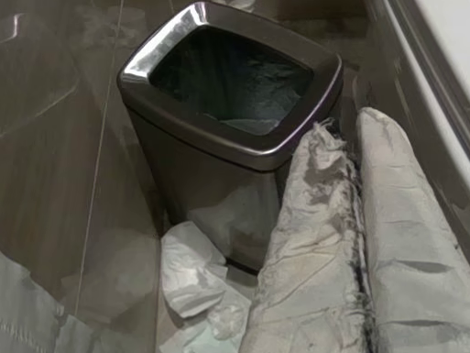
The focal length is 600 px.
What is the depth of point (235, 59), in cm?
70.4
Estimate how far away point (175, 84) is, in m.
0.69
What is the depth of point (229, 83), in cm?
73.1
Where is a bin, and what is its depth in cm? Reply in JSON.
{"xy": [228, 82], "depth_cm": 72.9}
